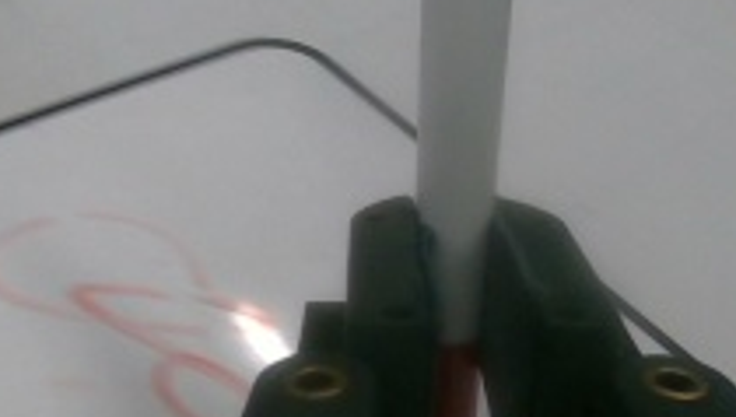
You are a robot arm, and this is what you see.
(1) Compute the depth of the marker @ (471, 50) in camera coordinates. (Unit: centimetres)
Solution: I'd say 8.9 cm.
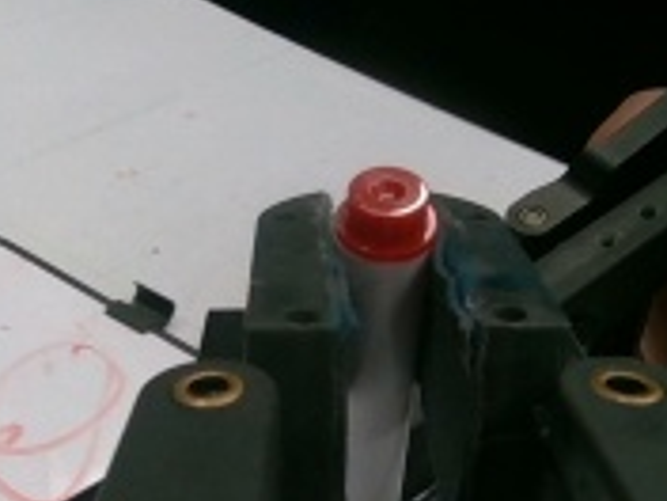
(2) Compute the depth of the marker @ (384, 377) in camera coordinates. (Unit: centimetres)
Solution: I'd say 10.8 cm.
